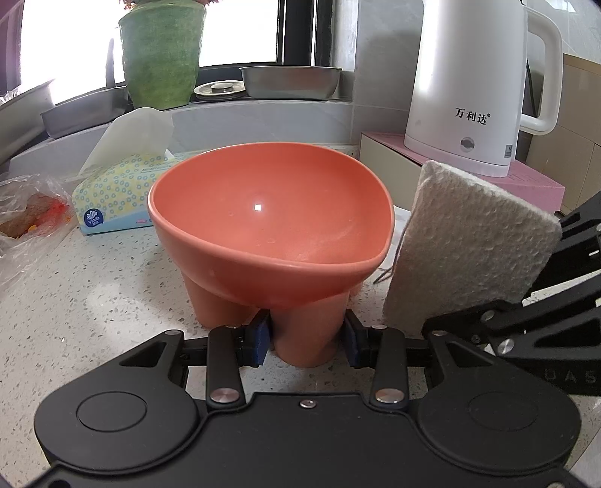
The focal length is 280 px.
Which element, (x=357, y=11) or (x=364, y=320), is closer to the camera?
(x=364, y=320)

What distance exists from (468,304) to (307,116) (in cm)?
30.3

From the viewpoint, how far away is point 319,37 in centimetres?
36.0

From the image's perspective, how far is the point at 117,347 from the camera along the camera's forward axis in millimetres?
138

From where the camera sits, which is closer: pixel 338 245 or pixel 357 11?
pixel 338 245

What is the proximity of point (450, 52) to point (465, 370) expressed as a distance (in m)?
0.29

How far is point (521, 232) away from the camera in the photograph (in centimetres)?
8.6

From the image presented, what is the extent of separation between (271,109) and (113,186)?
0.686ft

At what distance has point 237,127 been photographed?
32.1 centimetres

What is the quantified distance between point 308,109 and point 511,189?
0.863 feet

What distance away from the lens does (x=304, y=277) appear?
0.09 metres

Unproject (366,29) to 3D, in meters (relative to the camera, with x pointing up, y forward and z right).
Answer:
(0.284, 0.279, 0.077)

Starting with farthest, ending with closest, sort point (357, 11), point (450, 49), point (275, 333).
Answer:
point (357, 11) → point (450, 49) → point (275, 333)

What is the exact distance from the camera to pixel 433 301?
132 mm

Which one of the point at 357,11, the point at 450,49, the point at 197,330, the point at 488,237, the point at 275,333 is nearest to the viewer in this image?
the point at 488,237

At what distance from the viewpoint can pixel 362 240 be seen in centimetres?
16.3

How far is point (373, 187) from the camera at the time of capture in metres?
0.17

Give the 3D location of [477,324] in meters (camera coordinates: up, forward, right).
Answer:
(-0.036, 0.107, 0.077)

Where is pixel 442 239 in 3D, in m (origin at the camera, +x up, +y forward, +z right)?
(0.003, 0.114, 0.060)

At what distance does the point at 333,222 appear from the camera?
7.47 inches

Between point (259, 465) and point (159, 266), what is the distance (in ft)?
0.67

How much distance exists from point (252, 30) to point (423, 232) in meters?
0.53

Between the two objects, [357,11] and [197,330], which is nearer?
[197,330]
